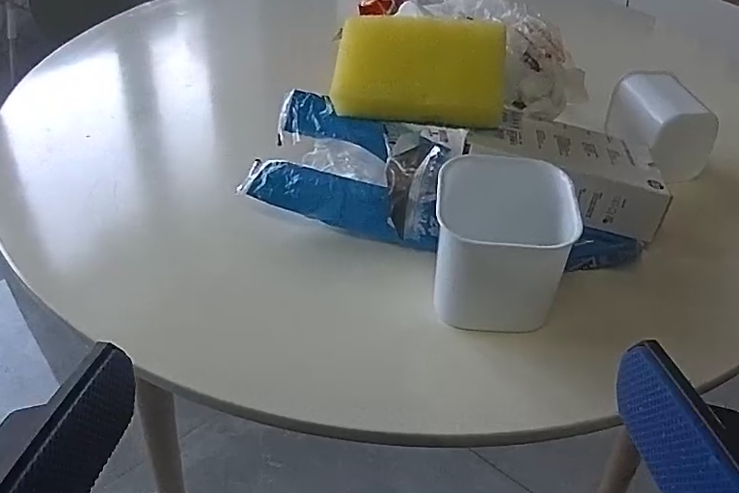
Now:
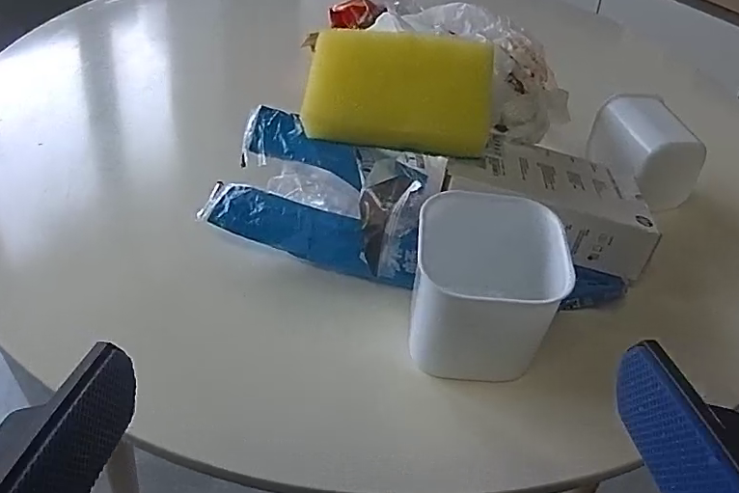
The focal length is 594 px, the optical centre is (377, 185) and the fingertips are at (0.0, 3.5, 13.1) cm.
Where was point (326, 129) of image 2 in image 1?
[354, 107]
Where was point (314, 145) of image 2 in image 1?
[344, 122]
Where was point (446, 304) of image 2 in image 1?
[465, 254]
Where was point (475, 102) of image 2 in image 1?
[490, 77]
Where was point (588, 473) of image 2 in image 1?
[607, 416]
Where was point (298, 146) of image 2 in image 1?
[330, 124]
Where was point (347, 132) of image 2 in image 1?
[373, 109]
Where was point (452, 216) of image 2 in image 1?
[469, 175]
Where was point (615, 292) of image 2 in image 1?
[630, 253]
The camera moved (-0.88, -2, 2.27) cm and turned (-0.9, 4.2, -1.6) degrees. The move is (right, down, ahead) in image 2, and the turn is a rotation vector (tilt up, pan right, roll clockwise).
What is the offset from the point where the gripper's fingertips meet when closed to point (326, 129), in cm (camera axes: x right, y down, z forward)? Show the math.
Match in image 1: (354, 107)
Lens distortion: small
With the camera's turn undone = (354, 107) rotated by (0.9, -4.2, 1.6) degrees = (312, 96)
Disparity in y = 96 - 129 = -33 px
Pixels from centre = 96 - 185 = -89 px
Depth = (focal length × move down - pixels from centre × move ahead) / disparity = (594 × (-2) - (-89) × 2.27) / (-33) = (-1188 - (-202.03)) / (-33) = -985.97 / (-33) = 29.9 cm
Right of the camera = (x - centre x) × depth / focal length = (326 - 377) × 29.9 / 594 = -2.6 cm
Down from the camera = (y - centre y) × depth / focal length = (129 - 185) × 29.9 / 594 = -2.8 cm
Offset = (right, down, depth) - fingertips = (-2.6, -2.8, 29.9) - (0.0, 3.5, 13.1) = (-2.6, -6.3, 16.8) cm
Between the fingers? no
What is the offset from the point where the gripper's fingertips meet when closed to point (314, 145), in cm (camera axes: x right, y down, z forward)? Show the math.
Match in image 1: (344, 122)
Lens distortion: small
With the camera's turn undone = (344, 122) rotated by (0.9, -4.2, 1.6) degrees = (302, 111)
Disparity in y = 111 - 145 = -34 px
Pixels from centre = 111 - 185 = -74 px
Depth = (focal length × move down - pixels from centre × move ahead) / disparity = (594 × (-2) - (-74) × 2.27) / (-34) = (-1188 - (-167.98)) / (-34) = -1020.02 / (-34) = 30.0 cm
Right of the camera = (x - centre x) × depth / focal length = (314 - 377) × 30.0 / 594 = -3.2 cm
Down from the camera = (y - centre y) × depth / focal length = (145 - 185) × 30.0 / 594 = -2.0 cm
Offset = (right, down, depth) - fingertips = (-3.2, -2.0, 30.0) - (0.0, 3.5, 13.1) = (-3.2, -5.5, 16.9) cm
Between the fingers? no
